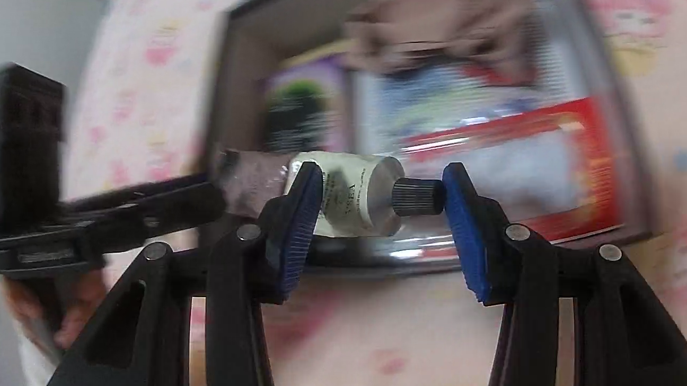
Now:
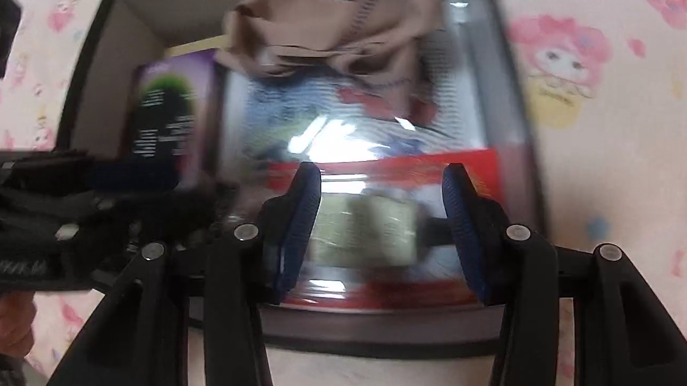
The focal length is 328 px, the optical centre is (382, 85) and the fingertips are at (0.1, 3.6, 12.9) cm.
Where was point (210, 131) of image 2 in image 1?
[347, 122]
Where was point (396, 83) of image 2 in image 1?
[510, 57]
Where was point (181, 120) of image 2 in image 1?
[316, 117]
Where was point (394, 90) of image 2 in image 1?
[509, 63]
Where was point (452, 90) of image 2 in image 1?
[554, 54]
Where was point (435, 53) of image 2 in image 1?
[533, 26]
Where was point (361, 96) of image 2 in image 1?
[479, 71]
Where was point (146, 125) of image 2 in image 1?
[277, 127]
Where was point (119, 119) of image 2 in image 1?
[247, 128]
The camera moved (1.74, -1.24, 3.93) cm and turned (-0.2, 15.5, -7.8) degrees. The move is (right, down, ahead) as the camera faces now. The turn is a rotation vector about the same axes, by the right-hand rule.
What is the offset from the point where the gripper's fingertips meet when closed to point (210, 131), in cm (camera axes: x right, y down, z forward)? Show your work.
Same point in image 1: (347, 122)
Lens distortion: too large to triangulate
Depth by eye: about 19.1 cm
Right of the camera: about -11.2 cm
Down from the camera: about 3.0 cm
From the fingertips = (right, down, depth) - fingertips = (-11.2, 3.0, 19.1) - (0.1, 3.6, 12.9) = (-11.3, -0.6, 6.2) cm
Would the fingertips close on that exact spot? no
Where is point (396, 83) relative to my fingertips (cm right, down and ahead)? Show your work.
Same point in image 1: (510, 57)
Lens distortion: too large to triangulate
Depth by eye: about 17.0 cm
Right of the camera = (x - centre x) * depth / focal length = (396 - 382) * 17.0 / 328 = 0.7 cm
Down from the camera = (y - centre y) * depth / focal length = (83 - 85) * 17.0 / 328 = -0.1 cm
From the fingertips = (right, down, depth) - fingertips = (0.7, -0.1, 17.0) - (0.1, 3.6, 12.9) = (0.6, -3.7, 4.1) cm
Would the fingertips close on that exact spot? no
